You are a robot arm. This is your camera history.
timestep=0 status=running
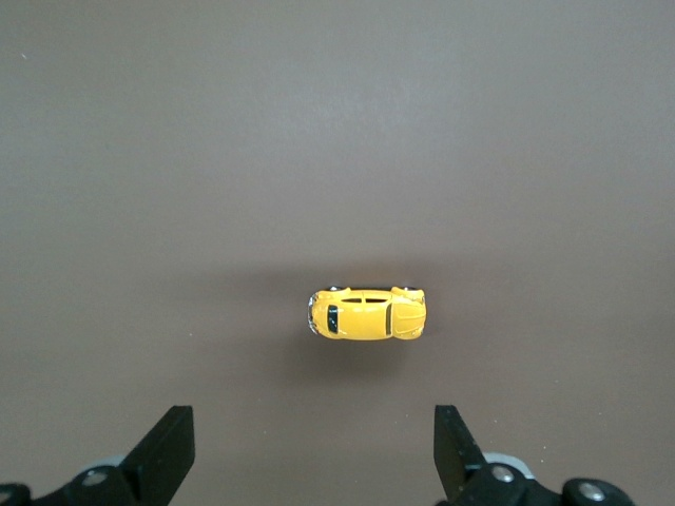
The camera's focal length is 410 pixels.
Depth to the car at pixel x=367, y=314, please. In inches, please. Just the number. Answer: 14.2
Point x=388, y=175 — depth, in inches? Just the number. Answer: 14.7
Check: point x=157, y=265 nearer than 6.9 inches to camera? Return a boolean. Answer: False
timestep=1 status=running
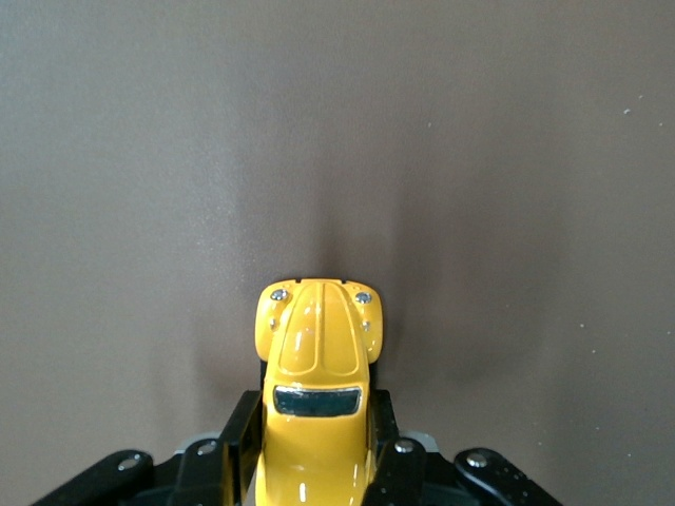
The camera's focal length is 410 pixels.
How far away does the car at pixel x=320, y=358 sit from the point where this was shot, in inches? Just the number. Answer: 5.5
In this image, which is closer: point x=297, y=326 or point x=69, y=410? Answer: point x=297, y=326
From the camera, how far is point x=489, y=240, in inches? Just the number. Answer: 6.6
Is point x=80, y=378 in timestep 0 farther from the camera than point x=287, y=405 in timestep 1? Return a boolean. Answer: True
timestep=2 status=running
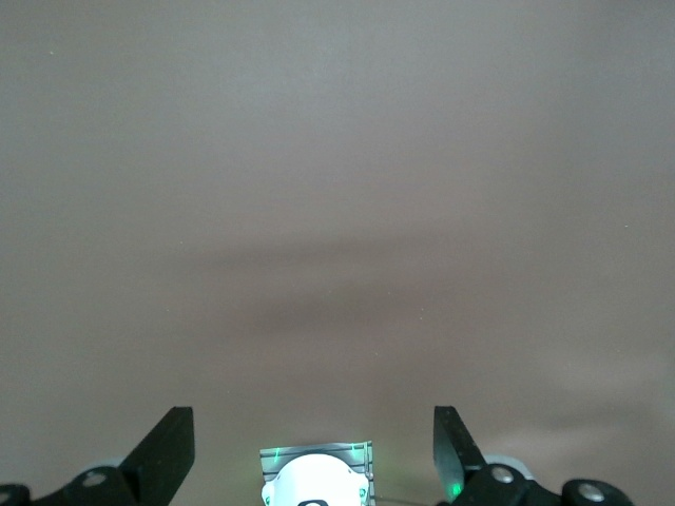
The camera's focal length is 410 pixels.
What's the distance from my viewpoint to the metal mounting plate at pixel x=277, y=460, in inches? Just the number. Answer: 28.0
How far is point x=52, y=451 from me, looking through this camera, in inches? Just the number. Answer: 26.7
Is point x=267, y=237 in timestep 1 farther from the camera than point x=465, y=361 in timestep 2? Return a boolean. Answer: False
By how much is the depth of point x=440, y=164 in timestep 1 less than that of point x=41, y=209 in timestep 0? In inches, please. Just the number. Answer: 8.4
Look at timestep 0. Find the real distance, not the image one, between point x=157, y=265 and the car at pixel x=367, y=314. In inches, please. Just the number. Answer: 8.0
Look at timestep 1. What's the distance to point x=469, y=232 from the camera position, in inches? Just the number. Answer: 6.6
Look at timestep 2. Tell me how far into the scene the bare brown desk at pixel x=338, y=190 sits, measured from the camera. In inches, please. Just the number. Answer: 23.2
